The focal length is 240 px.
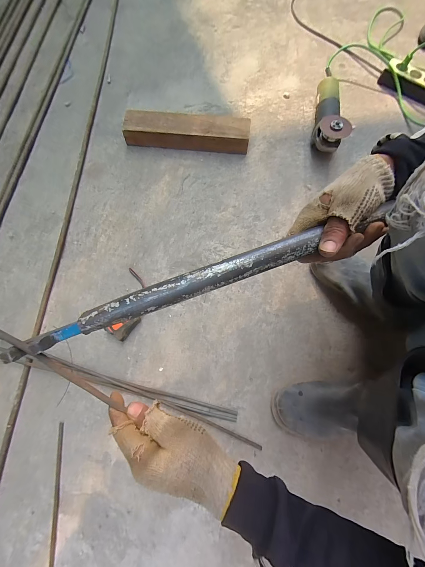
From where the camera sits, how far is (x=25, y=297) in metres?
0.567

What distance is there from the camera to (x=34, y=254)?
0.600 m

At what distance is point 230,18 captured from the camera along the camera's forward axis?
2.670ft

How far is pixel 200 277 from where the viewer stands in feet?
0.863

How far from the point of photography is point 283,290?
57.0 centimetres

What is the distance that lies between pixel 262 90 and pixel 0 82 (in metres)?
0.821

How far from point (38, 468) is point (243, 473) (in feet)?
1.533

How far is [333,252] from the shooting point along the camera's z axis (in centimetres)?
25.1

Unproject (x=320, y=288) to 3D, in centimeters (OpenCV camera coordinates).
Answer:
(26.3, 1.1, 57.5)

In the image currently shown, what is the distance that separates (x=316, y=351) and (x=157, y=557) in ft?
1.652

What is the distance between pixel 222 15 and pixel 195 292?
1.087 meters

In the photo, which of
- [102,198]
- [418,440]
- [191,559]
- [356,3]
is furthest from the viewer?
[356,3]

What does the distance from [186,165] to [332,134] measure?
0.387 metres

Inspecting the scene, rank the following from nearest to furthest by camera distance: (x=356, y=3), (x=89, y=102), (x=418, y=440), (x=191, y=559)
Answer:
(x=418, y=440), (x=191, y=559), (x=89, y=102), (x=356, y=3)

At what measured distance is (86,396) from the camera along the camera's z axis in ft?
1.683

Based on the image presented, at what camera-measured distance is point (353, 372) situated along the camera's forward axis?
52.3cm

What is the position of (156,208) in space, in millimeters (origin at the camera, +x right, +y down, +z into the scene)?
(-150, -203, 637)

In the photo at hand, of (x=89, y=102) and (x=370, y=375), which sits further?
(x=89, y=102)

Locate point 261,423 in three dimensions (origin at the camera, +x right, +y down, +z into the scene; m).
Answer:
(0.104, 0.292, 0.496)

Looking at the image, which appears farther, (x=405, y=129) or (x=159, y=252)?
(x=405, y=129)

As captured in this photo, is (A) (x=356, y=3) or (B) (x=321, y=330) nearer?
(B) (x=321, y=330)

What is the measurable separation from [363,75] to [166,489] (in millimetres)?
1179

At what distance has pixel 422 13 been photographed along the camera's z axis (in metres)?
0.823
